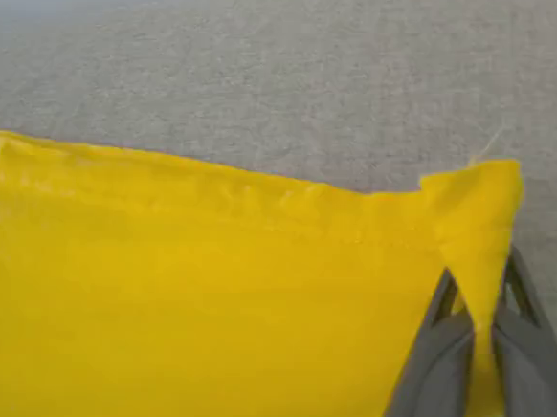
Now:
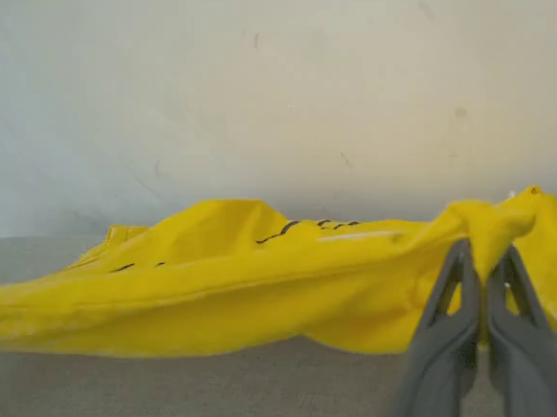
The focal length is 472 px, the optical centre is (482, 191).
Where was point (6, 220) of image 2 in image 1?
out of view
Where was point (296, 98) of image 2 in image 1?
out of view
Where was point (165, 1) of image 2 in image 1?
out of view
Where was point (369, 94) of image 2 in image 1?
out of view
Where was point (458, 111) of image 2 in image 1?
out of view
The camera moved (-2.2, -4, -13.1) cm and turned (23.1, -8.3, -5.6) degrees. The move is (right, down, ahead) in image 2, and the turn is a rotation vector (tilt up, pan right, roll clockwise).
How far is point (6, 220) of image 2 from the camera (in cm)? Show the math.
In image 1: out of view, so can't triangulate
Depth ≈ 62.3 cm
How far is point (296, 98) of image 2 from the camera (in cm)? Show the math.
In image 1: out of view, so can't triangulate
Depth ≈ 40.5 cm
